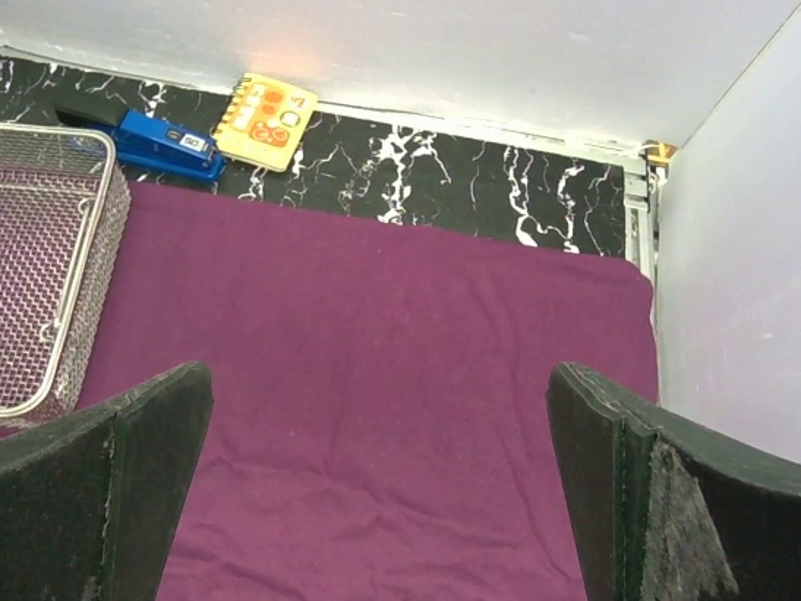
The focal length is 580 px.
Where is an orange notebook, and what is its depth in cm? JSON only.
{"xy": [267, 118], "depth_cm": 58.6}
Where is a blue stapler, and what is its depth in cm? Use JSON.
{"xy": [150, 141], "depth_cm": 52.7}
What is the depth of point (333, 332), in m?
0.509
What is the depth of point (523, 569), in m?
0.445
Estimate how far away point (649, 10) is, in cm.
49.8
